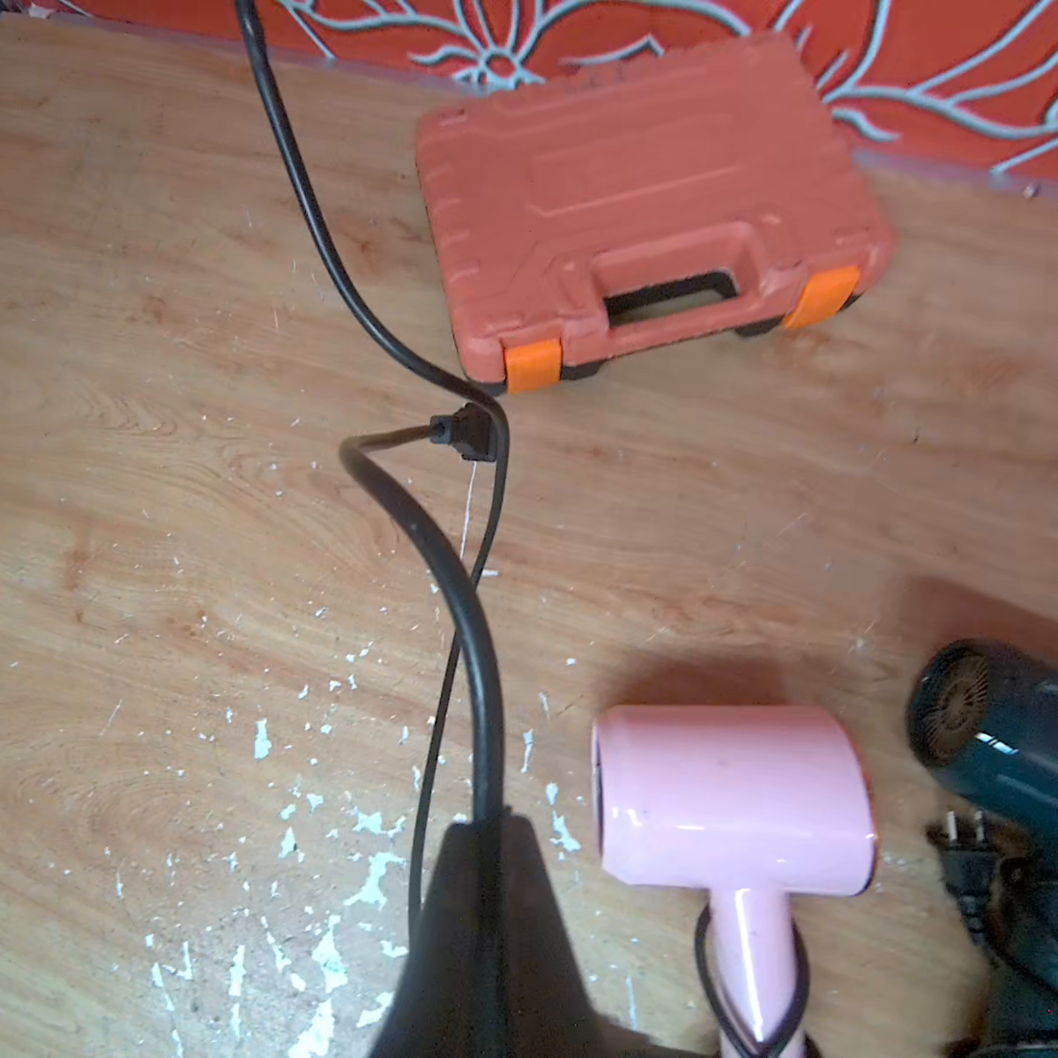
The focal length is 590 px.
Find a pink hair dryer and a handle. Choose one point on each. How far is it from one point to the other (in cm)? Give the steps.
Pink hair dryer: pixel (734, 809), depth ≈ 25.2 cm
Handle: pixel (752, 927), depth ≈ 25.9 cm
Gap across the image ≈ 5.2 cm
Depth gap = 25.9 − 25.2 = 0.7 cm
Total distance = √(gap across the image² + depth gap²) = √(5.2² + 0.7²) = 5.2 cm
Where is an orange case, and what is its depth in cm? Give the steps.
Position in the image: (635, 178)
Edges: (438, 257), (850, 161)
Size in pixels = √((850 − 438)² + (257 − 161)²) = 423 px
Physical size ≈ 26.4 cm
Depth = focal length × physical size / size in pixels = 590 × 26.4 / 423 = 36.8 cm
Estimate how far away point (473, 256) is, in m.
0.366
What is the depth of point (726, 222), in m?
0.361
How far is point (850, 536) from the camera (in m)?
0.356
